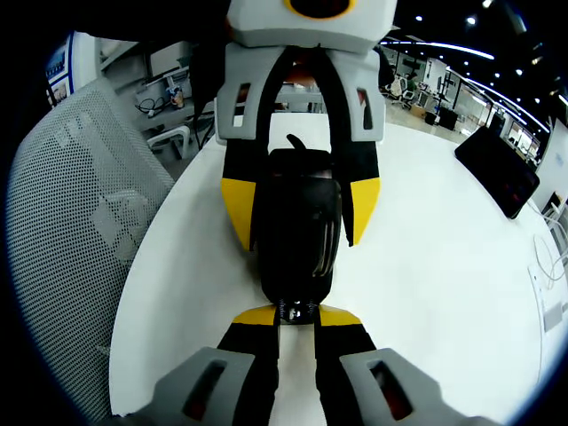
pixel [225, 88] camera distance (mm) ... 81
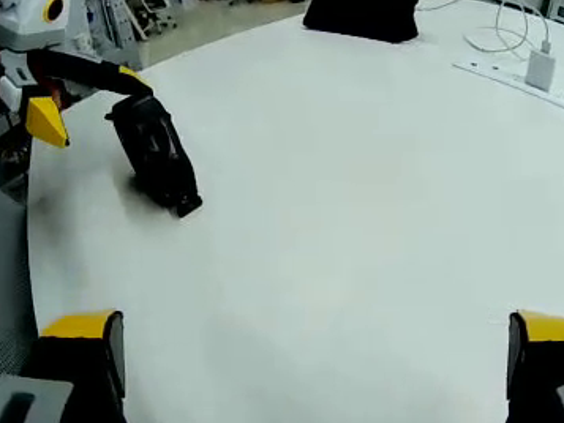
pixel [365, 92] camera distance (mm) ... 380
